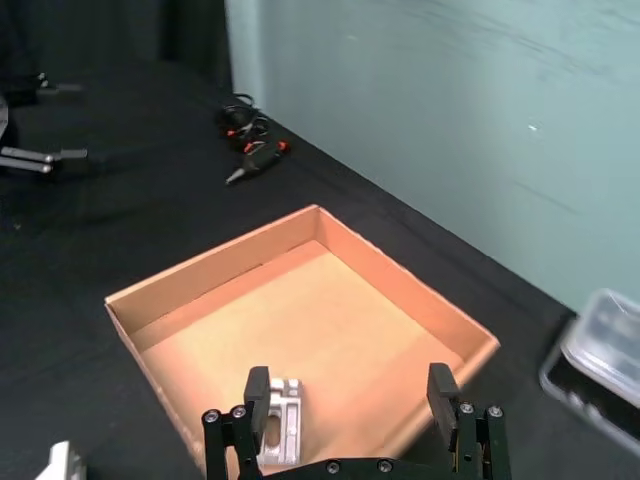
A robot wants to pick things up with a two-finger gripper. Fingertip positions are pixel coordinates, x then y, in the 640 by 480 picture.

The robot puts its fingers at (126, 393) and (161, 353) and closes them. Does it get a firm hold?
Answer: No

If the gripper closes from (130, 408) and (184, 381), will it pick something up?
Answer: Yes

